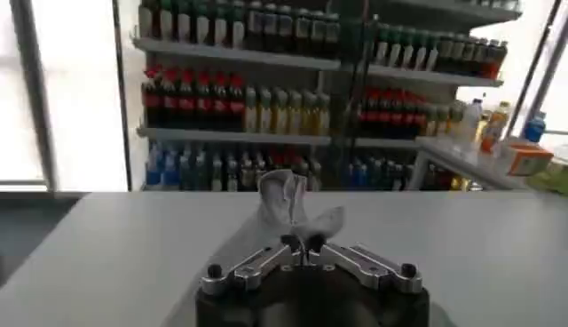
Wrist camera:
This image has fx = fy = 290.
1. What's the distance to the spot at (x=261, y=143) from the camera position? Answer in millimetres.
About 1601 mm from the camera.
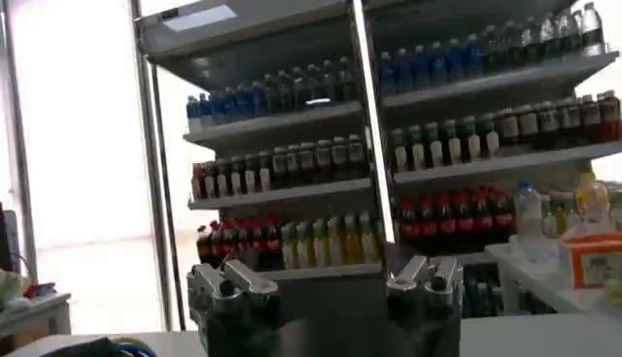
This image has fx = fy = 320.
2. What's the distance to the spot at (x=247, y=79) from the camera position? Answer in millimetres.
About 1858 mm from the camera.
